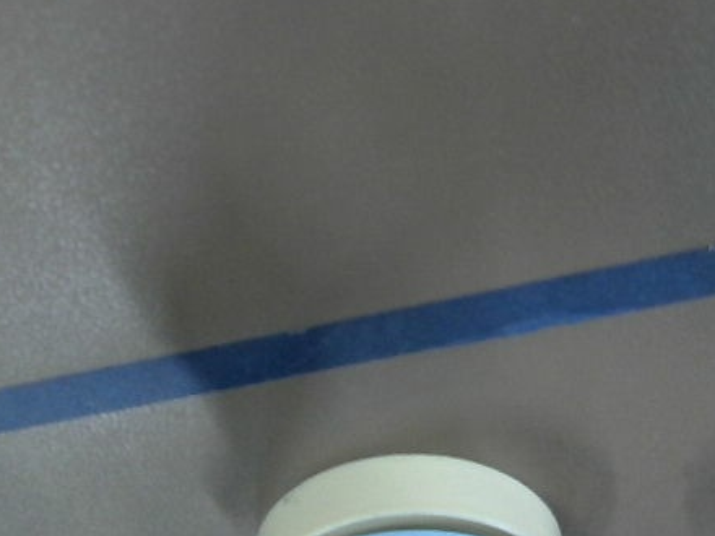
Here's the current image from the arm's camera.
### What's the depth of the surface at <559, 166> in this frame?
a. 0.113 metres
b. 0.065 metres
a

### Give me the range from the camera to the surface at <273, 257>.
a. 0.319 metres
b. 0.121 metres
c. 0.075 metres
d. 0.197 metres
b

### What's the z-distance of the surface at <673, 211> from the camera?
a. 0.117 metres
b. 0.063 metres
a

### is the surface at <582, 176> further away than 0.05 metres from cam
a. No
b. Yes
b

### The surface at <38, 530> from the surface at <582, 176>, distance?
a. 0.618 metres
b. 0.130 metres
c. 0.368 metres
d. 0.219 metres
b

